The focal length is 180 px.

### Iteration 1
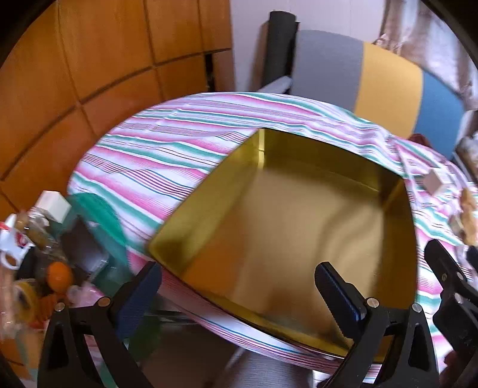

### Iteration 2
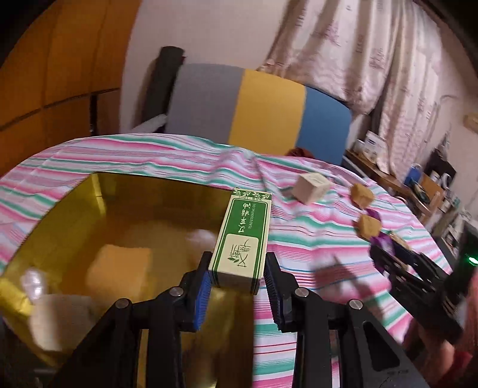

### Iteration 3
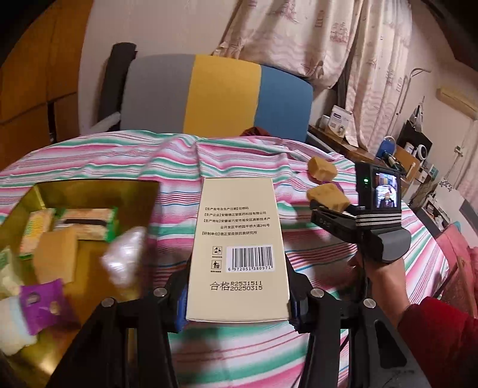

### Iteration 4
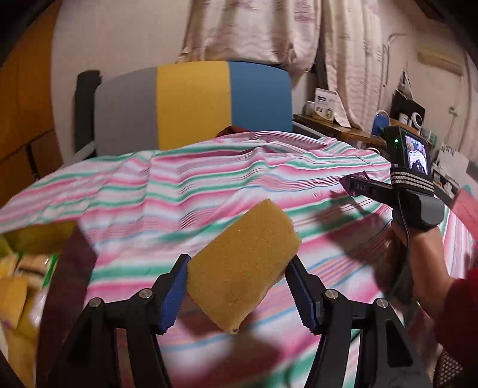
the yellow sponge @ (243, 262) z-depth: 4 in
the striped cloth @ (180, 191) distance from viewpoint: 12 in
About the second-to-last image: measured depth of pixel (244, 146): 20 in
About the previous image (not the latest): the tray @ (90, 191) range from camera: 8 in
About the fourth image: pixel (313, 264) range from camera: 7 in
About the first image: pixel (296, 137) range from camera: 11 in
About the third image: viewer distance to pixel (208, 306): 3 in
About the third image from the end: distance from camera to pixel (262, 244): 4 in
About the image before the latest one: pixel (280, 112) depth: 37 in
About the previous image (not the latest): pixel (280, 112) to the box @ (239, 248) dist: 42 in
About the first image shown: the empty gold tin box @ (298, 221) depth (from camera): 9 in
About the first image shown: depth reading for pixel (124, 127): 19 in
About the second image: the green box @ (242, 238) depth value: 4 in
